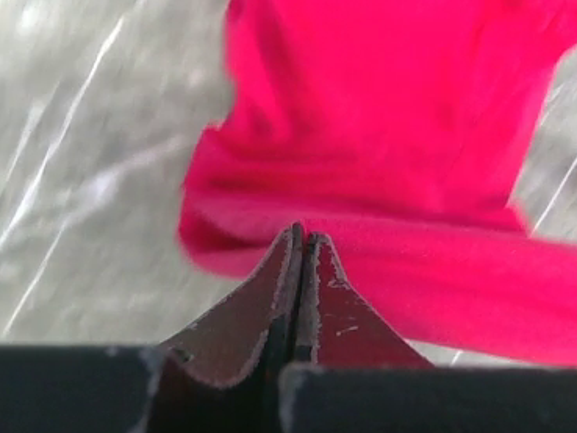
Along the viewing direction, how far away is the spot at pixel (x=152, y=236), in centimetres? ~30.6 centimetres
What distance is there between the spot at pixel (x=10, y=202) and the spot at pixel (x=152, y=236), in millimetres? ~65 millimetres
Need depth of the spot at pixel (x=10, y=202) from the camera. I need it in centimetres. ~27.7 centimetres
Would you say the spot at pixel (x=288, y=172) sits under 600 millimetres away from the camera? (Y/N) Y
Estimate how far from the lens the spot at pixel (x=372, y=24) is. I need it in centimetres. ~31.0 centimetres
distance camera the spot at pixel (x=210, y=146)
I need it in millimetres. ~299 millimetres
